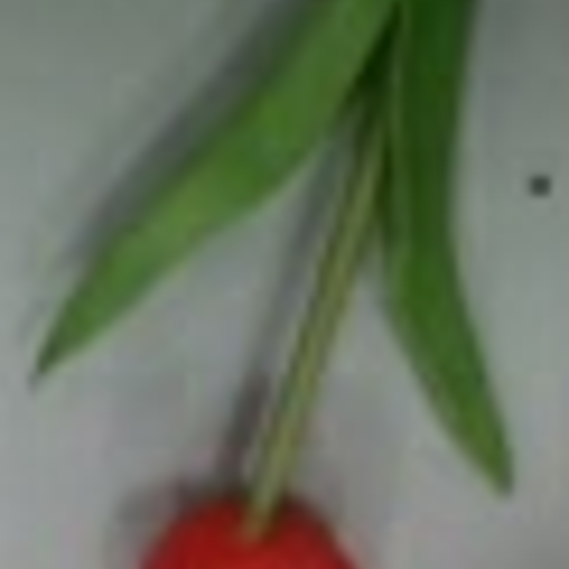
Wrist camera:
Is the surface at (69, 219) in excess of 91 mm from the lens?
(a) No
(b) Yes
(b)
I'd like to know the distance between the surface at (555, 359) and the surface at (265, 321).
(a) 99 mm
(b) 217 mm
(c) 45 mm
(c)
Depth to the surface at (144, 564), please.
(a) 977 mm
(b) 221 mm
(c) 464 mm
(d) 105 mm
(b)
Need depth of the surface at (480, 4) from the camera.
(a) 341 mm
(b) 1107 mm
(c) 189 mm
(d) 614 mm
(c)
